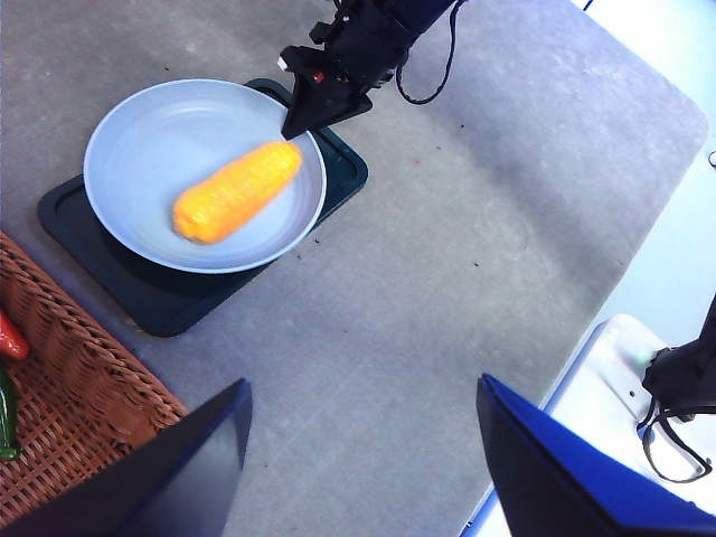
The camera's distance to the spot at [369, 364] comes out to 45.2 centimeters.
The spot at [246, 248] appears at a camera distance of 46.0 centimeters.
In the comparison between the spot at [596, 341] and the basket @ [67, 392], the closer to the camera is the basket @ [67, 392].
